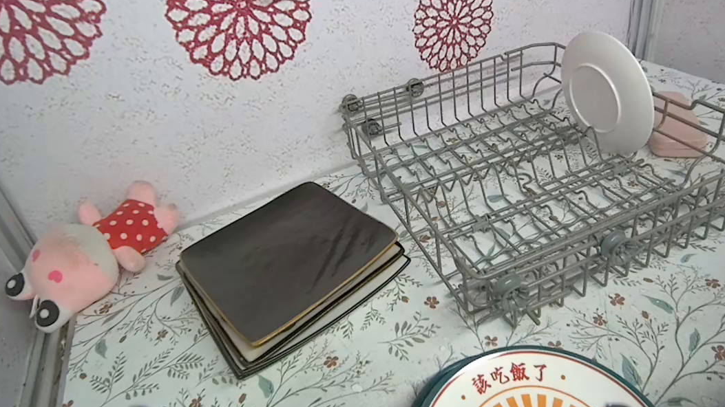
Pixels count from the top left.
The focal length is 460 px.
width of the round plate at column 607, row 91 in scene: 11.4 centimetres
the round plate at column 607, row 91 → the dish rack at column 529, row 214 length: 19.4 centimetres
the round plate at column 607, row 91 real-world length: 17.1 centimetres
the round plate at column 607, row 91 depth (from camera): 63.4 centimetres
